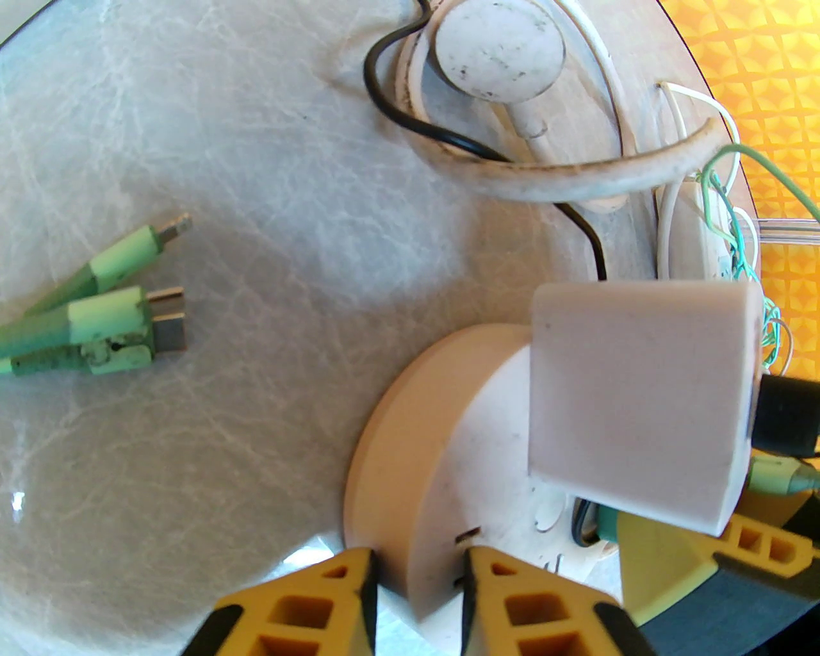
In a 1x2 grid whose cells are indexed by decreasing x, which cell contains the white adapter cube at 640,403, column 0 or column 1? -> column 0
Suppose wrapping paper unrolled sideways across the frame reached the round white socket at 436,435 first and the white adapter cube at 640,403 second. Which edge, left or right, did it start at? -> left
